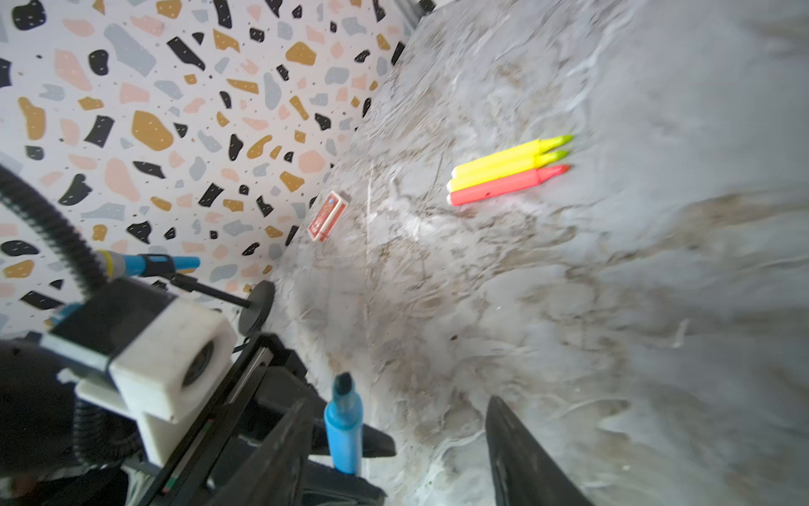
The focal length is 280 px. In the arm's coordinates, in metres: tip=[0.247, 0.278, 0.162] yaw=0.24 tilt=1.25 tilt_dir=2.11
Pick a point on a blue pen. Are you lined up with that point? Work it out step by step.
Blue pen: pixel (344, 410)
Going straight down, the gripper lands at: (547, 447)
Gap right in the picture ≈ -0.019 m
Gap up in the picture ≈ 0.003 m
Picture right, in the arm's axes = (cos(yaw), sin(yaw)) = (cos(0.24), sin(0.24)) = (0.971, 0.238)
Picture up, in the arm's axes = (-sin(yaw), cos(yaw)) = (-0.238, 0.971)
Move = gap right × picture right + gap up × picture up = -0.019 × (0.971, 0.238) + 0.003 × (-0.238, 0.971) = (-0.019, -0.002) m
Target = tip + move = (0.247, 0.278) + (-0.019, -0.002) = (0.228, 0.276) m
Length of the move = √((-0.019)² + (-0.002)²) = 0.019 m
Lined up (within 0.02 m)? 0.019 < 0.02, so yes
